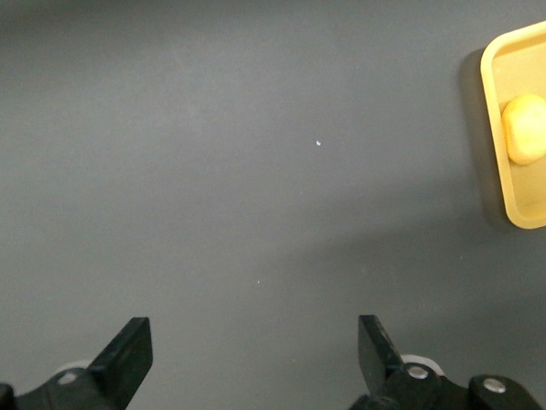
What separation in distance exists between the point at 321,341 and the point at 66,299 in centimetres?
40.9

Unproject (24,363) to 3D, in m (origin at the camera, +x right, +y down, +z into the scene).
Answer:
(-0.410, 0.261, 0.585)

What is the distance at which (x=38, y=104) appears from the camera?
0.503 metres

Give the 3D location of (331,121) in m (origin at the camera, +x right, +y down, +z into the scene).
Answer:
(0.082, -0.117, 0.494)

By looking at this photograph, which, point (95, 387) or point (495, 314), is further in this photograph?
point (495, 314)

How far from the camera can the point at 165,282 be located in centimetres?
54.9

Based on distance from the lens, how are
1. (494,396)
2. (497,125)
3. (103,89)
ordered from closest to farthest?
(494,396) → (497,125) → (103,89)

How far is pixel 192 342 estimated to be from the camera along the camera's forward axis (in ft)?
1.861

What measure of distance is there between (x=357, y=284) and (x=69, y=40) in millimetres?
537

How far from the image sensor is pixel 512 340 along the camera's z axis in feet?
1.800

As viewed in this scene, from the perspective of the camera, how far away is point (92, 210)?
0.530 metres

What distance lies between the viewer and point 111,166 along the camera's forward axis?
0.516 metres

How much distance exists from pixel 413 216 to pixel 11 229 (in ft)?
1.986

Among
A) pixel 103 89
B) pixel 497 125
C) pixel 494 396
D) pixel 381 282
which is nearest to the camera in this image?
pixel 494 396

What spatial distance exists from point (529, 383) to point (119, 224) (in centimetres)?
69.5

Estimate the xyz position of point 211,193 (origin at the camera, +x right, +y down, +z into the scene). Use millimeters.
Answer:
(-89, -17, 519)

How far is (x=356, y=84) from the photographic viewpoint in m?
0.484

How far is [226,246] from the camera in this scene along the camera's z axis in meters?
0.534

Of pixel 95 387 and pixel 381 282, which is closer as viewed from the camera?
pixel 95 387

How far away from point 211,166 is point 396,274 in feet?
1.049

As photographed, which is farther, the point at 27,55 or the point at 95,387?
the point at 27,55

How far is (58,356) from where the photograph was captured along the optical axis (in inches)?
22.84

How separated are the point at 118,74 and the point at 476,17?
0.491m
